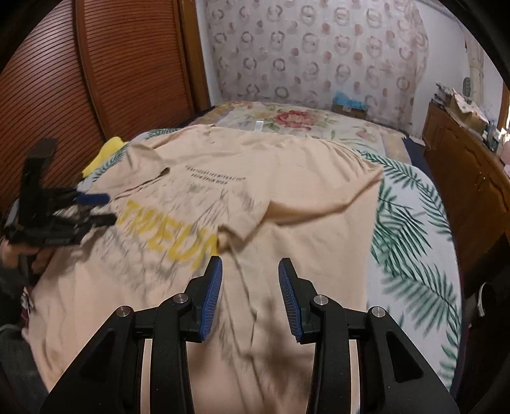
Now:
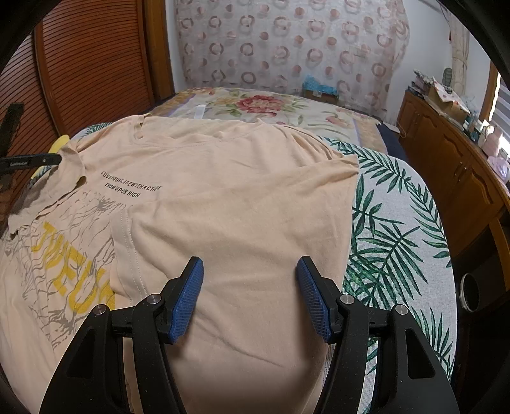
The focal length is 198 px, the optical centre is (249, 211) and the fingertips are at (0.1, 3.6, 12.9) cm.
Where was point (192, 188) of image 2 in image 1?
[269, 180]
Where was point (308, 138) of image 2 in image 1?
[345, 150]
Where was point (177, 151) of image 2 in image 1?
[251, 155]
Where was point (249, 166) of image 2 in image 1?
[306, 168]
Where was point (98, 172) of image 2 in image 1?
[181, 165]
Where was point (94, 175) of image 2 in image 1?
[176, 167]
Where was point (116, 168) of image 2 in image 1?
[199, 164]
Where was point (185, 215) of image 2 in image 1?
[267, 198]
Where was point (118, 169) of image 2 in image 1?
[201, 164]
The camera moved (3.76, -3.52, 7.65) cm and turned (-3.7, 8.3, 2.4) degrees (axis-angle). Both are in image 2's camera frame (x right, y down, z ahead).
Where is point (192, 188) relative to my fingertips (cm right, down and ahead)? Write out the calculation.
In image 1: (269, 180)
Lens distortion: small
Without the rotation = (269, 180) rotated by (3.7, -8.3, -2.4) degrees = (239, 167)
Disparity in x = 239 - 192 = 47 px
Pixels from centre = 239 - 249 = -10 px
Depth = (focal length * move right - pixels from centre * move ahead) / disparity = (198 * 3.76 - (-10) * 7.65) / 47 = (744.48 - (-76.5)) / 47 = 820.98 / 47 = 17.5 cm
Right of the camera ~ -5.3 cm
Down from the camera ~ -2.1 cm
From the fingertips = (right, down, depth) - fingertips = (-5.3, -2.1, 17.5) - (0.1, 3.6, 12.9) = (-5.4, -5.7, 4.6) cm
Would closing now pinch that exact spot? no
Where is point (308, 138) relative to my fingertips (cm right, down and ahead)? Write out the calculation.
In image 1: (345, 150)
Lens distortion: too large to triangulate
Estimated depth ~ 21.5 cm
Right of the camera ~ 7.0 cm
Down from the camera ~ -8.7 cm
From the fingertips = (right, down, depth) - fingertips = (7.0, -8.7, 21.5) - (0.1, 3.6, 12.9) = (6.9, -12.3, 8.6) cm
Would closing now pinch that exact spot? no
